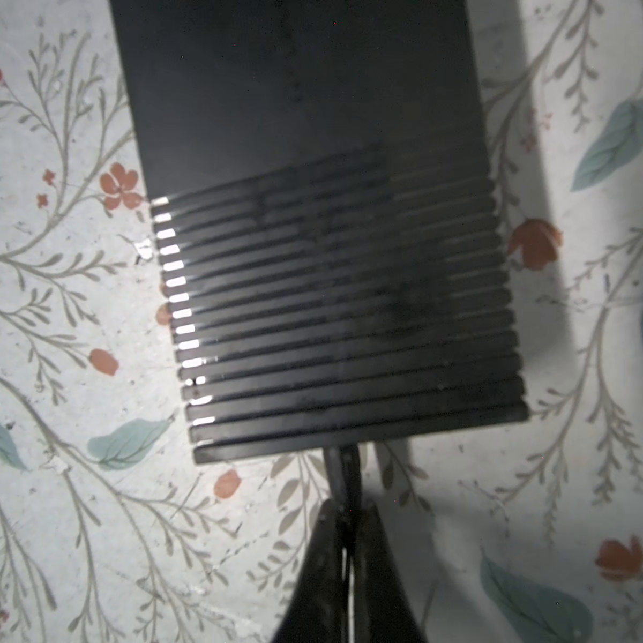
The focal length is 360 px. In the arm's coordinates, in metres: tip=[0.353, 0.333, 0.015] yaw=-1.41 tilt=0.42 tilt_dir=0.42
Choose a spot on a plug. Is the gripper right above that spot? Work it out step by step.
Plug: pixel (343, 468)
Where the gripper would land: (348, 507)
Error right in the picture: about 0.001 m
Error up in the picture: about 0.016 m
Picture right, in the arm's axes = (cos(yaw), sin(yaw)) = (cos(-1.41), sin(-1.41)) = (0.160, -0.987)
Picture up, in the arm's axes = (-sin(yaw), cos(yaw)) = (0.987, 0.160)
Move = error right * picture right + error up * picture up = 0.001 * (0.160, -0.987) + 0.016 * (0.987, 0.160) = (0.016, 0.002) m
New position = tip + move = (0.353, 0.333) + (0.016, 0.002) = (0.369, 0.335) m
Distance to move = sqrt(0.016^2 + 0.002^2) = 0.016 m
Lined up (within 0.02 m)? 0.016 < 0.02, so yes
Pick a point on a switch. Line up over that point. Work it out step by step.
Switch: pixel (310, 223)
Where the gripper would land: (348, 507)
Error right in the picture: about -0.004 m
Error up in the picture: about 0.068 m
Picture right, in the arm's axes = (cos(yaw), sin(yaw)) = (cos(-1.41), sin(-1.41)) = (0.160, -0.987)
Picture up, in the arm's axes = (-sin(yaw), cos(yaw)) = (0.987, 0.160)
Move = error right * picture right + error up * picture up = -0.004 * (0.160, -0.987) + 0.068 * (0.987, 0.160) = (0.066, 0.015) m
New position = tip + move = (0.353, 0.333) + (0.066, 0.015) = (0.419, 0.348) m
Distance to move = sqrt(0.066^2 + 0.015^2) = 0.068 m
Lined up to begin with (within 0.02 m)? 0.068 >= 0.02, so no
